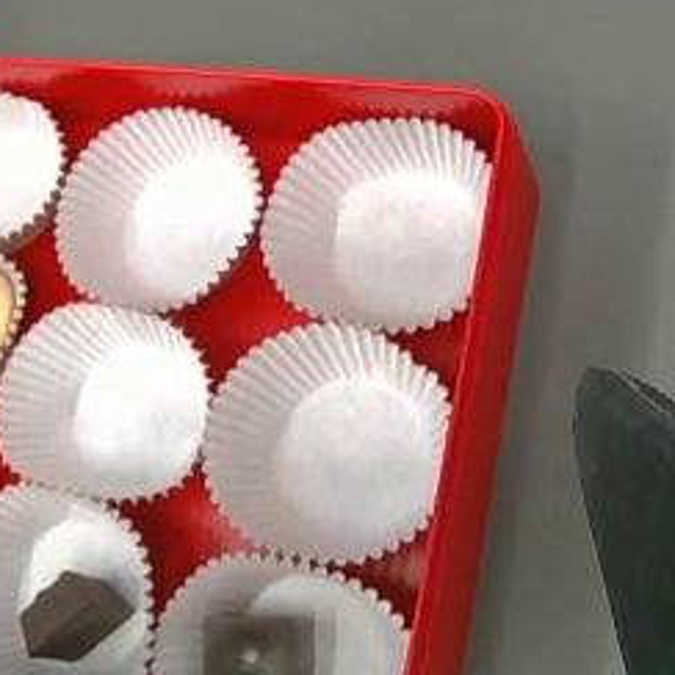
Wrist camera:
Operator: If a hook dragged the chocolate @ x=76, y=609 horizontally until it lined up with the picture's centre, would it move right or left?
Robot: Right
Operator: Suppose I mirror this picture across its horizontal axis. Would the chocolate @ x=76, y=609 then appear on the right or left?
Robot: Left
